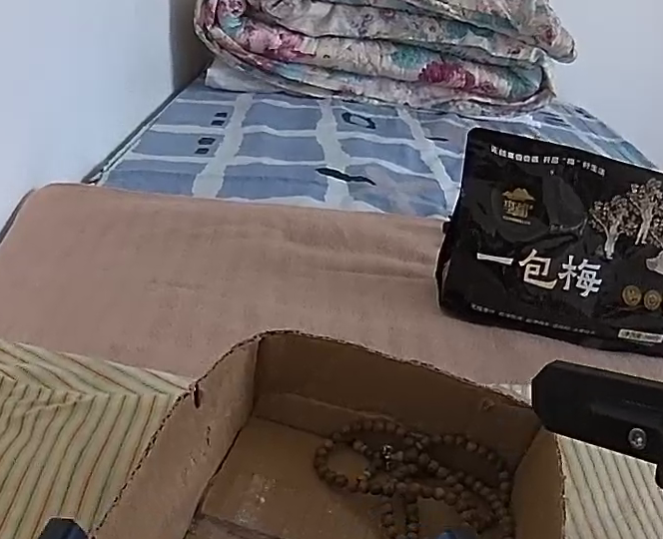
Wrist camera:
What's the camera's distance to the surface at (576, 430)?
14.2 centimetres

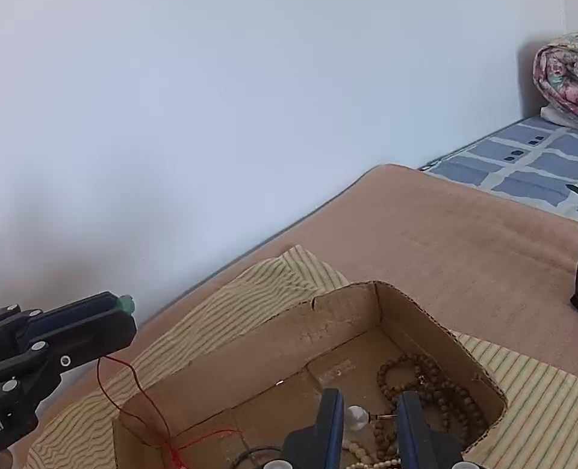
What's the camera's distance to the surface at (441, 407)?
23.6 centimetres

